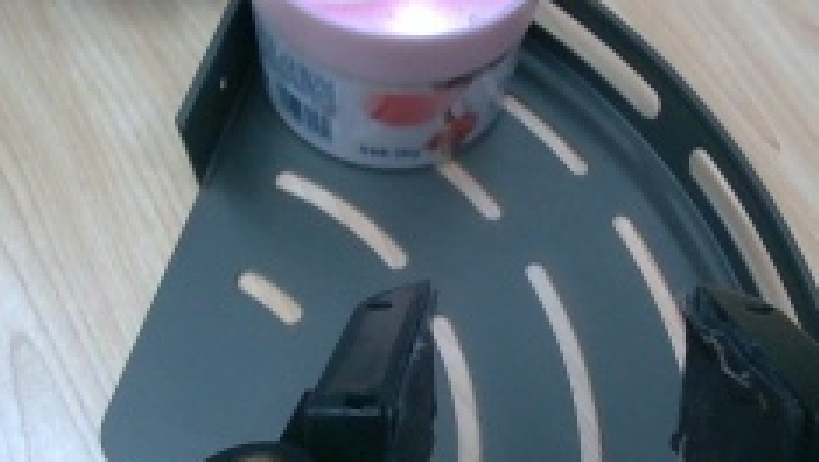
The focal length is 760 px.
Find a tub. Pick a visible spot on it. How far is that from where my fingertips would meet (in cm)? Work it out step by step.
Where the fingertips would meet: pixel (545, 358), depth ~ 11.2 cm
Tub: pixel (393, 15), depth ~ 21.7 cm
Forward = object depth - fingertip depth = 21.7 - 11.2 = 10.5 cm
Right of the fingertips ~ -3.5 cm
Down from the fingertips ~ -9.2 cm
Distance = sqrt(forward**2 + right**2 + down**2) = sqrt(10.5**2 + (-3.5)**2 + (-9.2)**2) = 14.4 cm
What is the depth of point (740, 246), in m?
0.278
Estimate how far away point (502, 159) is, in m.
0.288
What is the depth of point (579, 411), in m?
0.255
